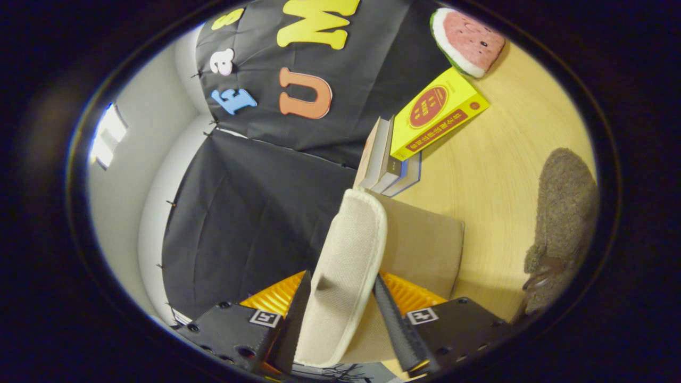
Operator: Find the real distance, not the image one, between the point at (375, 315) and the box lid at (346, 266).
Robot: About 6.1 centimetres.
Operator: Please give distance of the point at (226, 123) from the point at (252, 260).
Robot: About 136.7 centimetres.
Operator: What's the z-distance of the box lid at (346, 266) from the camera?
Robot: About 11.6 centimetres.
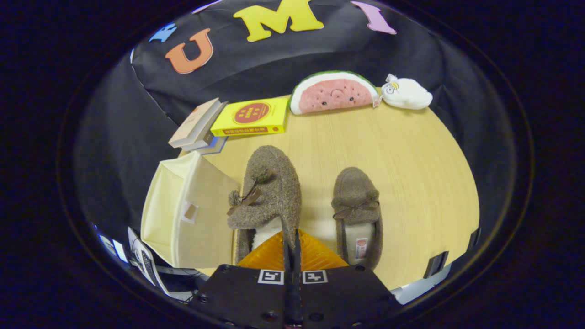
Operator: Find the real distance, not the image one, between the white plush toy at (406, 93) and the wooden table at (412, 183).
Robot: About 34.3 centimetres.
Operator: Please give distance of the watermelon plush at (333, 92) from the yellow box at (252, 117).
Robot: About 27.4 centimetres.
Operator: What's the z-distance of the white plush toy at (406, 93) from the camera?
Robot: About 31.9 centimetres.
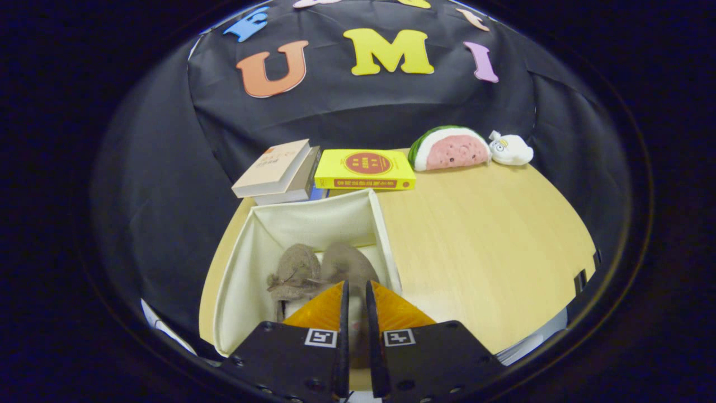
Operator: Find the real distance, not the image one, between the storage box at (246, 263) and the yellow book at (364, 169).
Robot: About 37.3 centimetres.
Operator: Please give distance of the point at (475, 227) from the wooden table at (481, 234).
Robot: About 2.5 centimetres.
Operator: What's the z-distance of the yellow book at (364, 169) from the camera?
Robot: About 46.6 centimetres.
